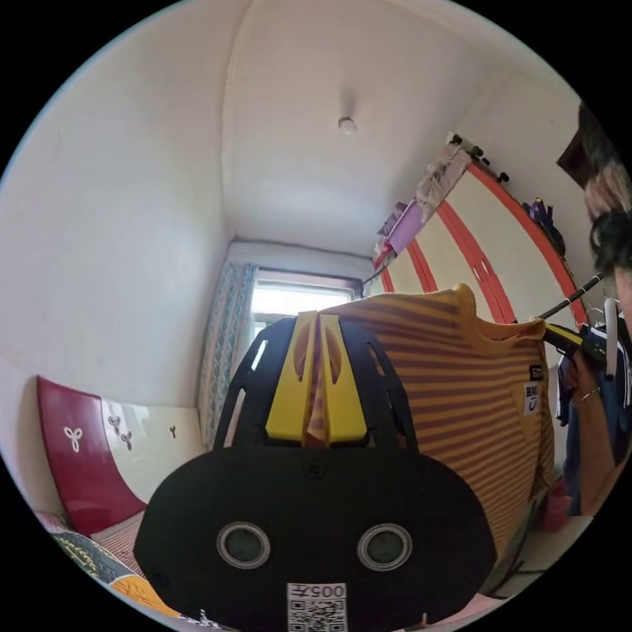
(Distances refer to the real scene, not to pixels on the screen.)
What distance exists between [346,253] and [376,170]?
5.940 feet

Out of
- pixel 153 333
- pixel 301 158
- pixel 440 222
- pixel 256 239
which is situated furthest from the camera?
pixel 256 239

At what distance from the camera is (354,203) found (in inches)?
101.87

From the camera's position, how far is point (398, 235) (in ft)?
7.769

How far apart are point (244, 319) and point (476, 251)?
2.840 m

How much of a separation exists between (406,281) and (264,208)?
7.574 ft

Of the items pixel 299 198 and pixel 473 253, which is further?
pixel 299 198

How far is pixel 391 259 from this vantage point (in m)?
2.582

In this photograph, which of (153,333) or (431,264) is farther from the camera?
(431,264)

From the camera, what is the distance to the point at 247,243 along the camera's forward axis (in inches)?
128.68

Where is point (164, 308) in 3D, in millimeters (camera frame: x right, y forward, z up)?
(-1351, 1429, 72)

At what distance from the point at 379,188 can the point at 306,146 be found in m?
1.163

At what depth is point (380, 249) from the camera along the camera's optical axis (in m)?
2.792

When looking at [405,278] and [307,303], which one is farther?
[307,303]

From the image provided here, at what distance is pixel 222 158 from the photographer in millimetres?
1843

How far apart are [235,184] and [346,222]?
1812 mm

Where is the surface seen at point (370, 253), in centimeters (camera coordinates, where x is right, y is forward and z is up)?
(109.1, 367.8, 126.4)

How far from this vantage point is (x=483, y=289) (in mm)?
1158

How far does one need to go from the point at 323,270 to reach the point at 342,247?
23.70 inches

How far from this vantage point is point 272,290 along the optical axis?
11.080 ft

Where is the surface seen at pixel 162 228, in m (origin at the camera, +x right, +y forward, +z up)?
(-1.250, 1.199, 0.715)

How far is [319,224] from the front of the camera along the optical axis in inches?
118.77

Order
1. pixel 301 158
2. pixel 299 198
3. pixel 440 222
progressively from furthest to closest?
pixel 299 198 > pixel 301 158 > pixel 440 222
